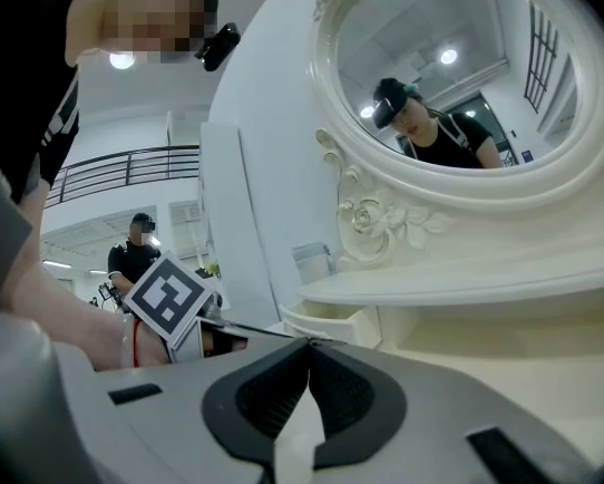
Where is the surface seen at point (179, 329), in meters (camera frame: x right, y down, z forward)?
(-0.101, 0.070, 0.110)

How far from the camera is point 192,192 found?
8.968ft

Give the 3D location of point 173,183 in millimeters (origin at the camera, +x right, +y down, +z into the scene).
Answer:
(-2337, -1090, 2581)

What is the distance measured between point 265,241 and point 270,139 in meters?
0.487

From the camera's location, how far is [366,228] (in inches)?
11.16

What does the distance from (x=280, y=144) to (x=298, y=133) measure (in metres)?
0.128

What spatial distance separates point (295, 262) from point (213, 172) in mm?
828

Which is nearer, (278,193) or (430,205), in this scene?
(430,205)

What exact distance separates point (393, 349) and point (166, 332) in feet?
0.830

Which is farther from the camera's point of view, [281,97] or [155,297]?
[281,97]

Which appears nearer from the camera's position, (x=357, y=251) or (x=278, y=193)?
(x=357, y=251)

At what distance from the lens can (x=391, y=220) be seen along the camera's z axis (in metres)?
0.259

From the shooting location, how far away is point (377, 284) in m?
0.200

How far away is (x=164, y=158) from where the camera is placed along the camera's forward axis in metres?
2.688

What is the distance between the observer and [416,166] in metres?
0.199

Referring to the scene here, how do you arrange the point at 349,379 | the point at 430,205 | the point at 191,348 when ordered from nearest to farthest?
1. the point at 349,379
2. the point at 191,348
3. the point at 430,205

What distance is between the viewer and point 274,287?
882mm

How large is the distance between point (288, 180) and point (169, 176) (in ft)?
11.287

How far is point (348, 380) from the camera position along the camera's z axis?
60 millimetres

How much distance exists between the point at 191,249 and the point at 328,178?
12.366 ft

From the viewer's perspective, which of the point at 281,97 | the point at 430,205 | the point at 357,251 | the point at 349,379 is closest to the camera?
the point at 349,379

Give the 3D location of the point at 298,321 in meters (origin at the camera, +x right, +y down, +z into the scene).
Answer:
(-0.006, 0.109, 0.215)

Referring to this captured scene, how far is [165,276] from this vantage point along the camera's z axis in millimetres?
126
